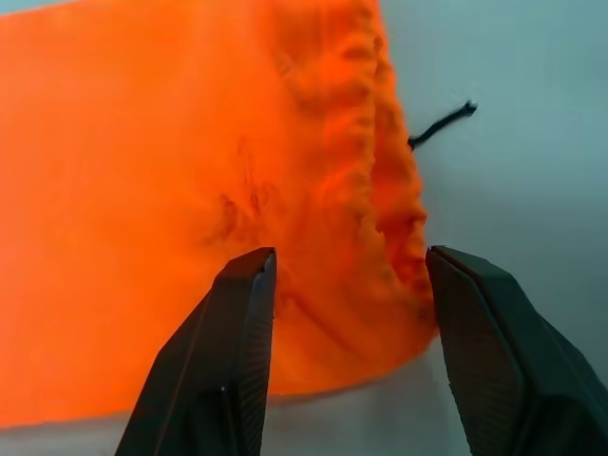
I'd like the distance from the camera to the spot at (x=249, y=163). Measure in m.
0.122 m
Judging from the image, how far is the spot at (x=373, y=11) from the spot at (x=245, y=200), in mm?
66 mm
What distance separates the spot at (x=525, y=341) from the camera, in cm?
6.2 cm
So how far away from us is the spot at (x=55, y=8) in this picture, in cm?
17.1 cm
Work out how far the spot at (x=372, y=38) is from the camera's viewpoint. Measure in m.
0.117 m
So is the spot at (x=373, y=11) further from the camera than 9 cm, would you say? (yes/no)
Yes
